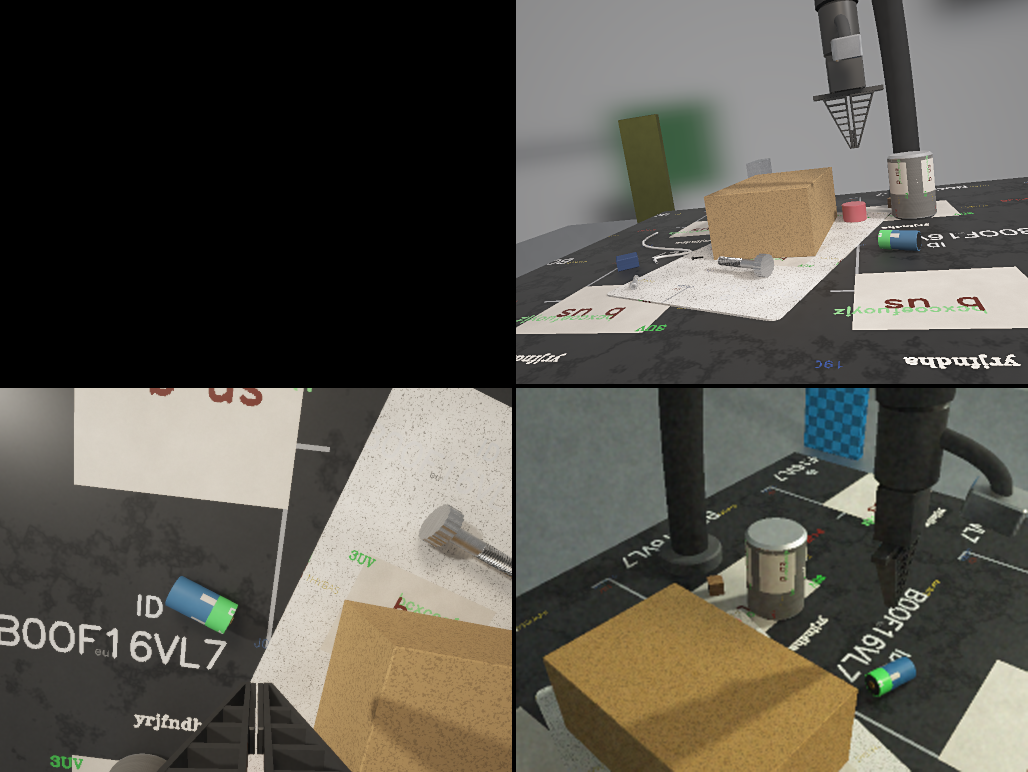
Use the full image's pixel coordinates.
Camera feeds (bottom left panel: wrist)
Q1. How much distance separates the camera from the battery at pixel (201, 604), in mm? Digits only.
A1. 224

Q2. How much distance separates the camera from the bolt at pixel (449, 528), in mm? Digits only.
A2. 204

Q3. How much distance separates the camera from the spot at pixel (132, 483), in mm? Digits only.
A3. 234

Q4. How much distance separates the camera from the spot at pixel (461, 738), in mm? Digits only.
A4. 156

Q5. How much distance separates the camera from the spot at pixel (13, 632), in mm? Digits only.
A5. 259

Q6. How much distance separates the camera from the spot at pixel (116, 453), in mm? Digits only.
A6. 231

